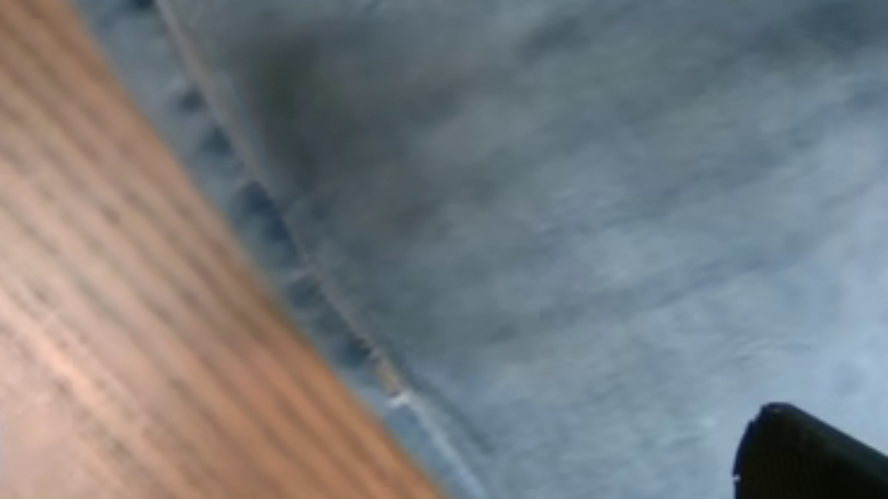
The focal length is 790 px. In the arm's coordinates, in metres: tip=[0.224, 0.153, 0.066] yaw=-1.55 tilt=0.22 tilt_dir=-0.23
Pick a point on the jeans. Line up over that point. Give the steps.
Jeans: at (688, 81)
Going straight down, the gripper lands at: (348, 228)
Error right in the image ≈ 0.071 m
Error up in the image ≈ 0.033 m
Image right, in the arm's axes = (cos(yaw), sin(yaw)) = (cos(-1.55), sin(-1.55)) = (0.021, -1.000)
Image up, in the arm's axes = (-sin(yaw), cos(yaw)) = (1.000, 0.021)
Move = error right × image right + error up × image up = 0.071 × (0.021, -1.000) + 0.033 × (1.000, 0.021) = (0.034, -0.070) m
Target = tip + move = (0.224, 0.153) + (0.034, -0.070) = (0.258, 0.083) m
Distance to move = √(0.034² + (-0.070)²) = 0.078 m
Lined up before the move (within 0.02 m)? 0.078 ≥ 0.02, so no
